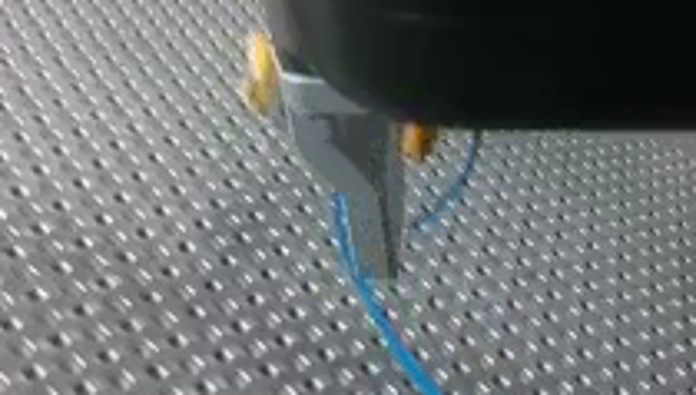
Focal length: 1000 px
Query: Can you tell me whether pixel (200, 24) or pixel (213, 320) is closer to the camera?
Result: Pixel (213, 320)
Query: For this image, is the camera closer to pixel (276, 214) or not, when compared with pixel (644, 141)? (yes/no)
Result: Yes
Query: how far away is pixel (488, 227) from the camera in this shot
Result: 0.565 m
